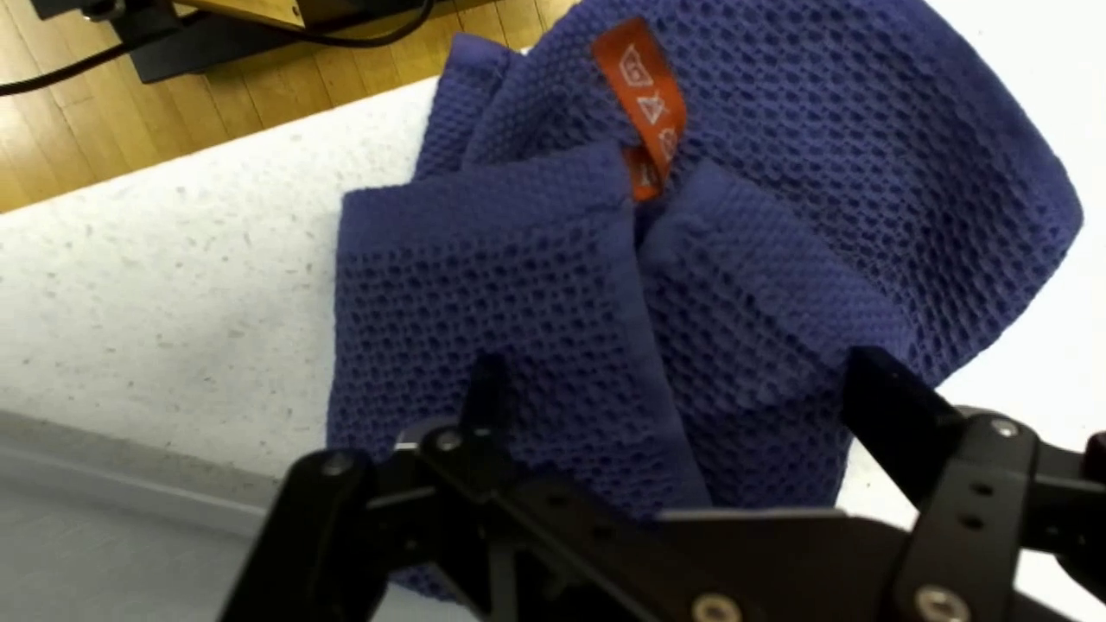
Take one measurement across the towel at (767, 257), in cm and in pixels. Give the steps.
True span ≈ 19.6 cm
Opposite edges: (336, 257), (1064, 257)
Apparent span = 1064 - 336 = 728 px
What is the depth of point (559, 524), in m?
0.085
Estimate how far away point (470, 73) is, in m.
0.176
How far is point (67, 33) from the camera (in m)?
0.851
